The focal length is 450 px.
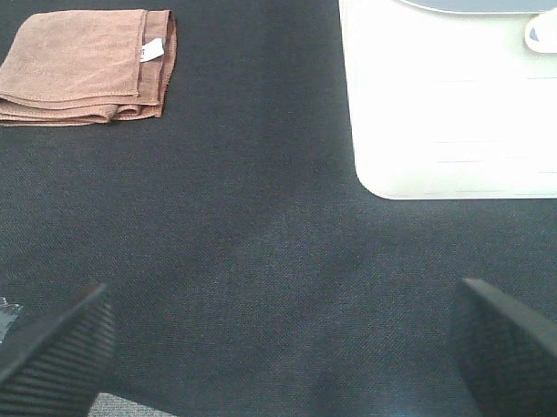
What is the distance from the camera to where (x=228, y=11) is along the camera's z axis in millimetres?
561

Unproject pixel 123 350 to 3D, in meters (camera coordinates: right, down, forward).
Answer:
(-0.111, 0.103, 0.334)

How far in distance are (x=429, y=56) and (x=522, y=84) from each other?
63mm

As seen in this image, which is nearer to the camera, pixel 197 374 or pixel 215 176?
pixel 197 374

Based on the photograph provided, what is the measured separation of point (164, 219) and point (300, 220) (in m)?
0.117

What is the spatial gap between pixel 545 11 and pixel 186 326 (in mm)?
299

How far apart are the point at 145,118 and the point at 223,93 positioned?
85mm

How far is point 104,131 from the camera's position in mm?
454

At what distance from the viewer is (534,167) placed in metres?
0.346

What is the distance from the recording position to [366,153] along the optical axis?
1.199 ft

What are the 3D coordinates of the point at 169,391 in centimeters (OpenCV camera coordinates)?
(-7.5, 12.5, 31.8)

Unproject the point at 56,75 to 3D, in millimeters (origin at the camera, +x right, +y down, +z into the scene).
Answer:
(-232, -140, 479)

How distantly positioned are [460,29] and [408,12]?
0.097ft

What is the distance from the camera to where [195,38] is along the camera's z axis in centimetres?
53.4

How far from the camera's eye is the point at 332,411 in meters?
0.309

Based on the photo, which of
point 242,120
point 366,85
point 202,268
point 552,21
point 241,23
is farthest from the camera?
point 241,23

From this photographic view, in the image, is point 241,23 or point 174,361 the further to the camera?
point 241,23

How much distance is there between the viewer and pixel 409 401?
311 mm

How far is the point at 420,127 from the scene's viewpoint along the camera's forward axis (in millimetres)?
310

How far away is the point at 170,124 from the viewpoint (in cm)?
45.9

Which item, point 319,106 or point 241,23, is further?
point 241,23

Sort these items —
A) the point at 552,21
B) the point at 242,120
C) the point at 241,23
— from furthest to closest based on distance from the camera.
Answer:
the point at 241,23, the point at 242,120, the point at 552,21

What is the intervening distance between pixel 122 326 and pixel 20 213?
0.489 feet
